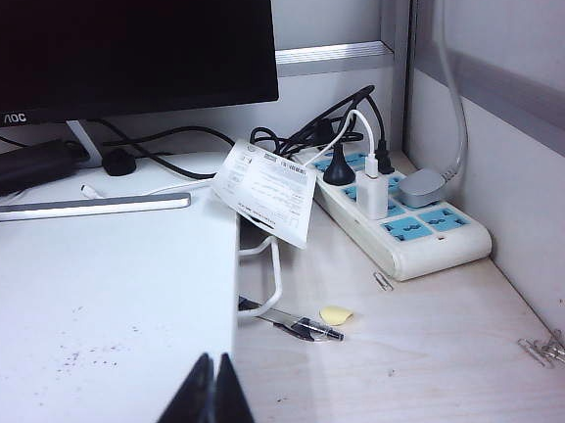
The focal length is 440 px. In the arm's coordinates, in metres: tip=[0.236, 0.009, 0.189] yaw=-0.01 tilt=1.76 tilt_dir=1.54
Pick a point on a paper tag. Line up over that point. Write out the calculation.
Paper tag: at (266, 192)
Where the gripper would land: below the image
Error right in the image ≈ 0.001 m
Error up in the image ≈ 0.364 m
Image right, in the arm's axes = (cos(yaw), sin(yaw)) = (cos(-0.01), sin(-0.01)) = (1.000, -0.010)
Image up, in the arm's axes = (-sin(yaw), cos(yaw)) = (0.010, 1.000)
Move = error right × image right + error up × image up = 0.001 × (1.000, -0.010) + 0.364 × (0.010, 1.000) = (0.005, 0.364) m
New position = tip + move = (0.236, 0.009) + (0.005, 0.364) = (0.241, 0.373) m
Distance to move = √(0.005² + 0.364²) = 0.364 m
Lined up before moving (within 0.02 m)? 0.364 ≥ 0.02, so no
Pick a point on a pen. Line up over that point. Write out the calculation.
Pen: at (296, 324)
Where the gripper would land: below the image
Error right in the image ≈ 0.020 m
Error up in the image ≈ 0.229 m
Image right, in the arm's axes = (cos(yaw), sin(yaw)) = (cos(-0.01), sin(-0.01)) = (1.000, -0.010)
Image up, in the arm's axes = (-sin(yaw), cos(yaw)) = (0.010, 1.000)
Move = error right × image right + error up × image up = 0.020 × (1.000, -0.010) + 0.229 × (0.010, 1.000) = (0.022, 0.229) m
New position = tip + move = (0.236, 0.009) + (0.022, 0.229) = (0.258, 0.238) m
Distance to move = √(0.022² + 0.229²) = 0.230 m
Lined up before moving (within 0.02 m)? 0.230 ≥ 0.02, so no
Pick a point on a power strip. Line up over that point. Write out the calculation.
Power strip: at (399, 219)
Where the gripper would land: below the image
Error right in the image ≈ 0.129 m
Error up in the image ≈ 0.324 m
Image right, in the arm's axes = (cos(yaw), sin(yaw)) = (cos(-0.01), sin(-0.01)) = (1.000, -0.010)
Image up, in the arm's axes = (-sin(yaw), cos(yaw)) = (0.010, 1.000)
Move = error right × image right + error up × image up = 0.129 × (1.000, -0.010) + 0.324 × (0.010, 1.000) = (0.132, 0.323) m
New position = tip + move = (0.236, 0.009) + (0.132, 0.323) = (0.368, 0.332) m
Distance to move = √(0.132² + 0.323²) = 0.349 m
Lined up before moving (within 0.02 m)? 0.349 ≥ 0.02, so no
